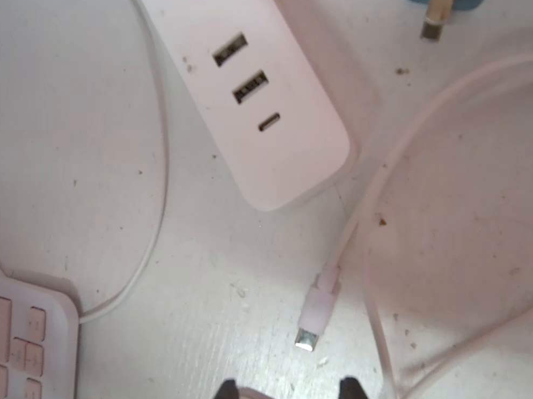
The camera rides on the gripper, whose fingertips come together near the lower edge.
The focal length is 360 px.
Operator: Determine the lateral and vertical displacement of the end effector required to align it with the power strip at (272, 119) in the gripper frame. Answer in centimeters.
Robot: 0.8 centimeters to the left and 5.5 centimeters up.
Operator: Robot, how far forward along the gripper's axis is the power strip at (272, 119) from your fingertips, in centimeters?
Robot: 5.5 centimeters.
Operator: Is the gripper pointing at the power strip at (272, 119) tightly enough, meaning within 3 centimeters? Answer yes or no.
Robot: No.
